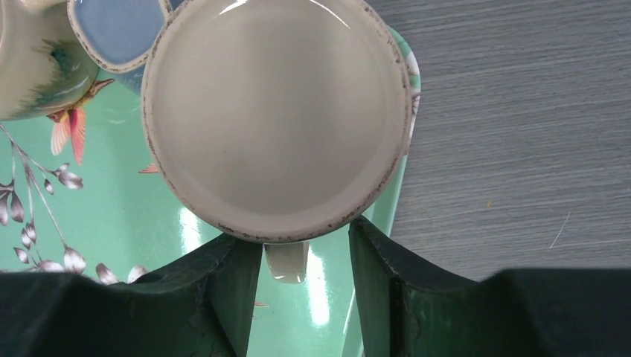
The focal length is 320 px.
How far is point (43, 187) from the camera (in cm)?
23.8
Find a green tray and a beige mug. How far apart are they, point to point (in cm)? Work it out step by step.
Green tray: pixel (97, 223), depth ≈ 24.0 cm
Beige mug: pixel (275, 111), depth ≈ 9.3 cm
Offset across the image ≈ 15.9 cm
Depth offset = 24.0 - 9.3 = 14.7 cm
Total distance = √(offset across the image² + depth offset²) = √(15.9² + 14.7²) = 21.7 cm
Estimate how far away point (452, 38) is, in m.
0.21
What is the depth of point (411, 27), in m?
0.21
